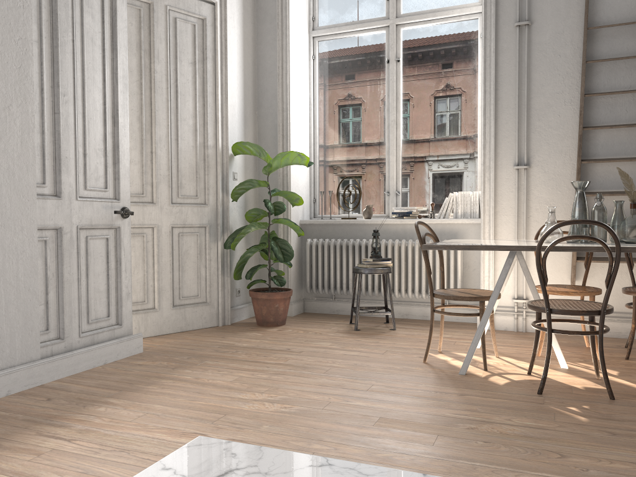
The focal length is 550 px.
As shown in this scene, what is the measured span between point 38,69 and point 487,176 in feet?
11.2

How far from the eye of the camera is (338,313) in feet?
18.0

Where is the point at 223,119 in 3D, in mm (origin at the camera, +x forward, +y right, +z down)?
(4865, -831, -1093)

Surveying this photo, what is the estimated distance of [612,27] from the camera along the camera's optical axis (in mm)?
4249

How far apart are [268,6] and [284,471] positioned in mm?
5081

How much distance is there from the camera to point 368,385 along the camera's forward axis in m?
3.07

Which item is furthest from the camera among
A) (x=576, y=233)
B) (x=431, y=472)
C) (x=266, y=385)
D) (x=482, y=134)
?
(x=482, y=134)

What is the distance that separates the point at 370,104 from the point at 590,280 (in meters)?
2.63

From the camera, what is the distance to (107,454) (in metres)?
2.17

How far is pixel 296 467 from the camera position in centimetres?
115

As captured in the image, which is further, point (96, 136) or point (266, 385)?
point (96, 136)

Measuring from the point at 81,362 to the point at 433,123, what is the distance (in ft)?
12.2

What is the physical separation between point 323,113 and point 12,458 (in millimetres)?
4387

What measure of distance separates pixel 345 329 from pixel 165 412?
2264 mm

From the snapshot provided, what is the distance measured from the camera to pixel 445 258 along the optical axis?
4.89 metres

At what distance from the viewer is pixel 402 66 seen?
540cm

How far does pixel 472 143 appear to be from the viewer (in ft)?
17.0

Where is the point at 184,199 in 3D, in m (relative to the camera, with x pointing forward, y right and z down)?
(4.63, -1.12, -0.37)

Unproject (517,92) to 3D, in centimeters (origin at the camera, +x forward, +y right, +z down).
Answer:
(449, 163, -123)

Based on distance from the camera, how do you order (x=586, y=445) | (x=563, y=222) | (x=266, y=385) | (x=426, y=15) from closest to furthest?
(x=586, y=445), (x=563, y=222), (x=266, y=385), (x=426, y=15)

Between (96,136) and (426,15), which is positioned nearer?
(96,136)

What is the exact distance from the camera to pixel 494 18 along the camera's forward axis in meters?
4.53

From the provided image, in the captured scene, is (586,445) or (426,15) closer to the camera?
(586,445)
